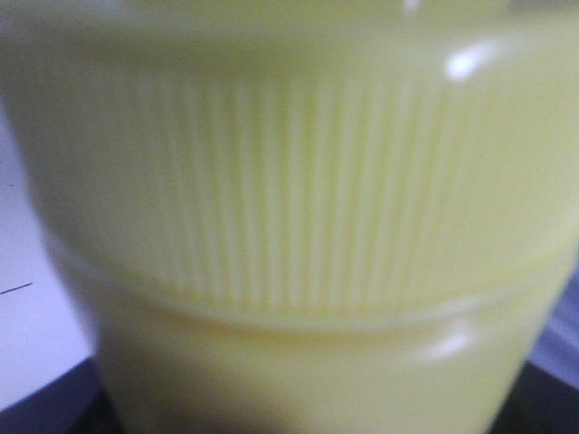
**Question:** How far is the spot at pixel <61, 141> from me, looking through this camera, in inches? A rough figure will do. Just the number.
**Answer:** 5

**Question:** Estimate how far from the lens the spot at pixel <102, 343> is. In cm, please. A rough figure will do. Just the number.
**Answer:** 7

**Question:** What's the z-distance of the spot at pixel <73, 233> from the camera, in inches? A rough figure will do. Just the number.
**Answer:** 5

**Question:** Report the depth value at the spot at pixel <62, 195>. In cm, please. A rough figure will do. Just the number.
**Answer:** 13

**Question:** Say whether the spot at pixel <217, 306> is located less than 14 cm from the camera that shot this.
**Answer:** yes

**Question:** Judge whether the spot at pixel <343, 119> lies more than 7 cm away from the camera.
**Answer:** yes

